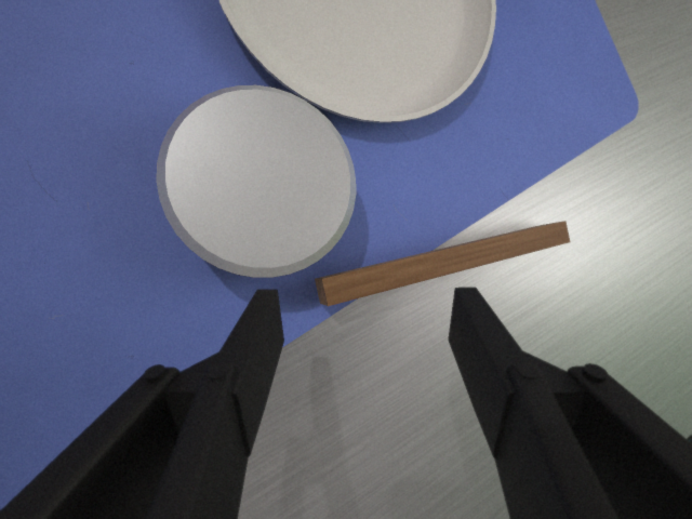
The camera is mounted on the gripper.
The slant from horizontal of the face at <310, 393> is 0 deg.
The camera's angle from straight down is 17 deg.
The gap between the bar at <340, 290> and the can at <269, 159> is 0.9 centimetres.
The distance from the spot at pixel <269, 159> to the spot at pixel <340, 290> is 6.9 centimetres.
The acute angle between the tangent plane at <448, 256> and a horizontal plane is 0 deg.
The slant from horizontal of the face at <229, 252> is 0 deg.
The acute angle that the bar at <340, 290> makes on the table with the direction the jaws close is 12 deg.
